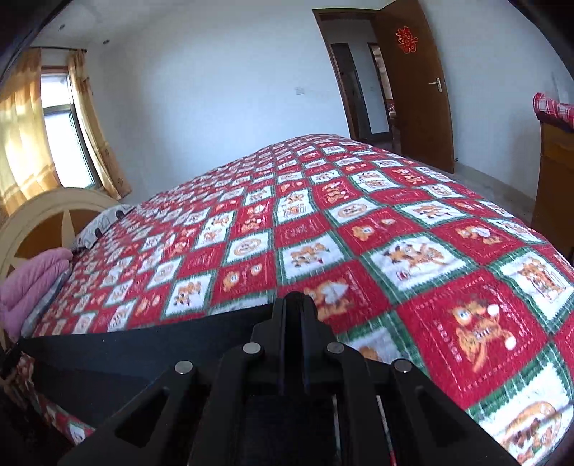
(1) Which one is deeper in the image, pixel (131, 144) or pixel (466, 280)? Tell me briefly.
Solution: Comparing how far pixel (466, 280) and pixel (131, 144) are from the camera, the farther is pixel (131, 144).
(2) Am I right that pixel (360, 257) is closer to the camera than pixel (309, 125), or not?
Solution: yep
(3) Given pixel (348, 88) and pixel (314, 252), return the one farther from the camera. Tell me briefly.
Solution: Of the pair pixel (348, 88) and pixel (314, 252), the one farther out is pixel (348, 88).
